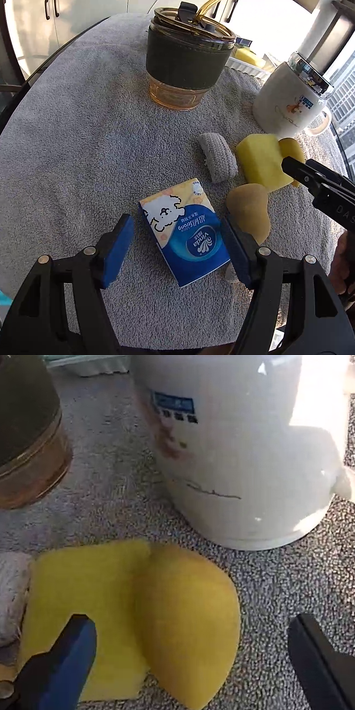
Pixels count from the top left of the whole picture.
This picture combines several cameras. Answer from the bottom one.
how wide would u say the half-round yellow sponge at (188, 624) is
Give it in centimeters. About 3.8 cm.
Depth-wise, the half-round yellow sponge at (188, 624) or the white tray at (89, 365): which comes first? The half-round yellow sponge.
